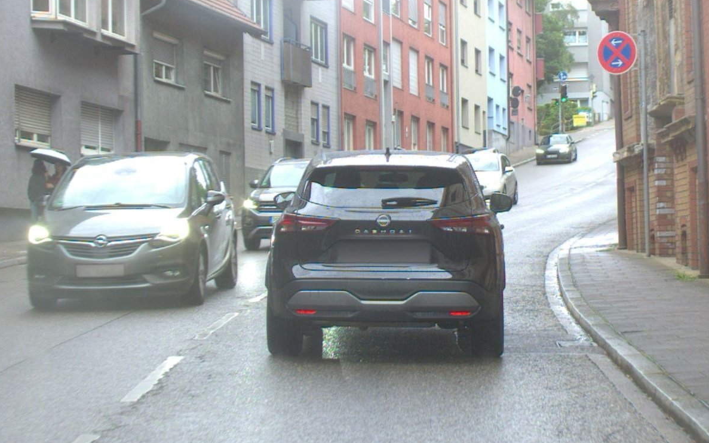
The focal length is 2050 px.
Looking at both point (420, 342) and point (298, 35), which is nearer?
point (420, 342)

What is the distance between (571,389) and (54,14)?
28864 mm

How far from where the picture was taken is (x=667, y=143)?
2800 centimetres

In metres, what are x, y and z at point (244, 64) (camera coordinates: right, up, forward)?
(-2.99, 4.25, 55.76)

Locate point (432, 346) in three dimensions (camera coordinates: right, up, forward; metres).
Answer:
(0.56, -0.88, 14.61)

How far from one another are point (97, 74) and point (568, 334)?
89.7ft

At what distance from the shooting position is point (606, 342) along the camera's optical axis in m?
17.2

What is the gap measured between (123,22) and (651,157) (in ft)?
59.4

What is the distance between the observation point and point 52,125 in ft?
137

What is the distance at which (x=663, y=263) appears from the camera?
1031 inches

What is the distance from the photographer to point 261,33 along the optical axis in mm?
57431

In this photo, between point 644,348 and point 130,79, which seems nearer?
point 644,348

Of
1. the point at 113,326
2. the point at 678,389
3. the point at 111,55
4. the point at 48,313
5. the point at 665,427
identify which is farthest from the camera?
the point at 111,55

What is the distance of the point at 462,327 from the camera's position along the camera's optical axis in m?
14.8

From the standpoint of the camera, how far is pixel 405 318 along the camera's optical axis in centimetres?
1469

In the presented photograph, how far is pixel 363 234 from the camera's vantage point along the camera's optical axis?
14657 mm

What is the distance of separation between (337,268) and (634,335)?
321 cm

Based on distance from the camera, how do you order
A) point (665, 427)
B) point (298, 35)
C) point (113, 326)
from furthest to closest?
point (298, 35) → point (113, 326) → point (665, 427)

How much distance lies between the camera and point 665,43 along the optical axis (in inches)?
1116

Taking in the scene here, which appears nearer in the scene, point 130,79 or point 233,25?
point 130,79

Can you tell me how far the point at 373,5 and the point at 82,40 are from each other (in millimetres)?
29972

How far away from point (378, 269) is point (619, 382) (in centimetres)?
195

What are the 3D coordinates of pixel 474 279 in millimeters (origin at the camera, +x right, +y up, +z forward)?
(860, -410, 14652)
